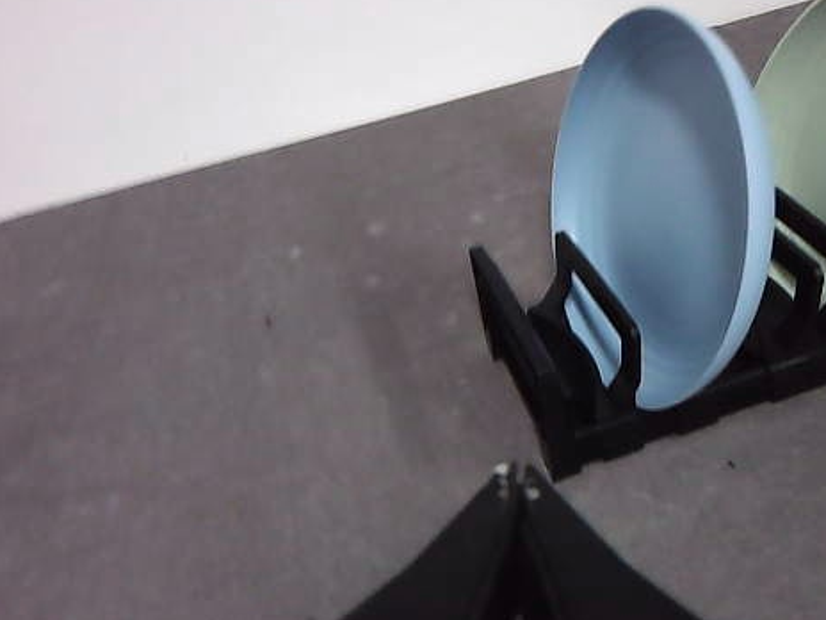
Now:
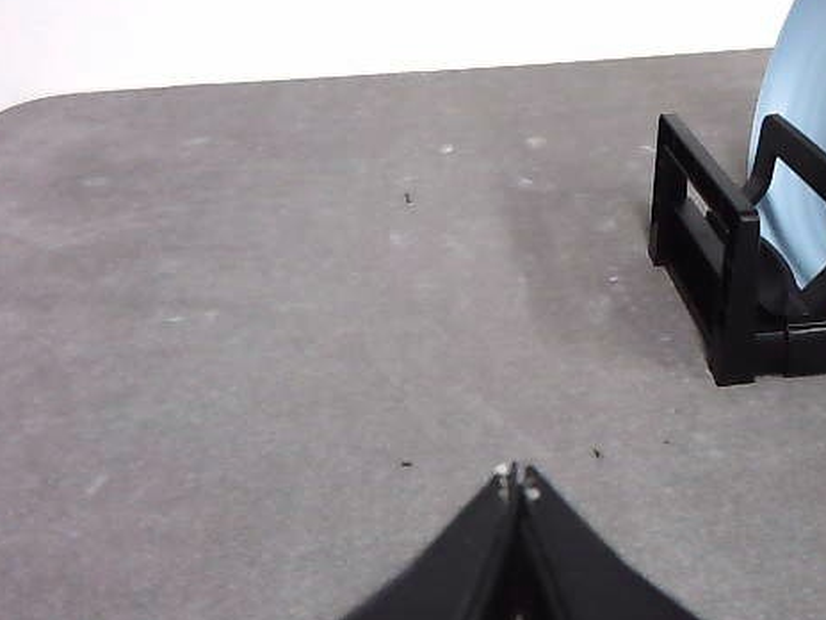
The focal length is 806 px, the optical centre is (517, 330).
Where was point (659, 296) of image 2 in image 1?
[501, 395]
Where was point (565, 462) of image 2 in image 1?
hidden
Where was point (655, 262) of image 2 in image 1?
[495, 358]
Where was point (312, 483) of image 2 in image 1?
out of view
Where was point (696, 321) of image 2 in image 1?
[532, 416]
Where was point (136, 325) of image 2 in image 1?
[49, 524]
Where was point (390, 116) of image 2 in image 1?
[236, 219]
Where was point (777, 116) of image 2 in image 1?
[565, 234]
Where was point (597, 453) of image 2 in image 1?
hidden
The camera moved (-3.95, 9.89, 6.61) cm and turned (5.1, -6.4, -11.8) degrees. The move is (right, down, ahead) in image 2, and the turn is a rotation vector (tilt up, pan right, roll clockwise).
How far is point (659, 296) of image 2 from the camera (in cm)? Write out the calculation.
Match in image 1: (501, 395)
Lens distortion: small
Corrected for the turn = (501, 395) rotated by (-5.1, 6.4, 11.8) degrees = (570, 472)
Parallax in y = 472 − 296 = 176 px
Pixels from centre = 472 − 330 = 142 px
Depth = (focal length × move down − pixels from centre × move ahead) / parallax = (806 × 9.89 − 142 × 6.61) / 176 = (7971.34 − 938.62) / 176 = 7032.72 / 176 = 40.0 cm
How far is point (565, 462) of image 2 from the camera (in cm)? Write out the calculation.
Match in image 1: hidden, so can't triangulate
Depth ≈ 30.3 cm
